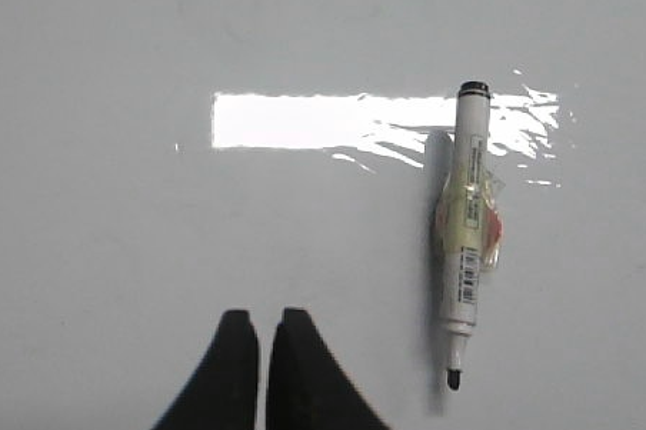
Operator: Robot, how far are your fingertips from the marker?
Robot: 21.0 cm
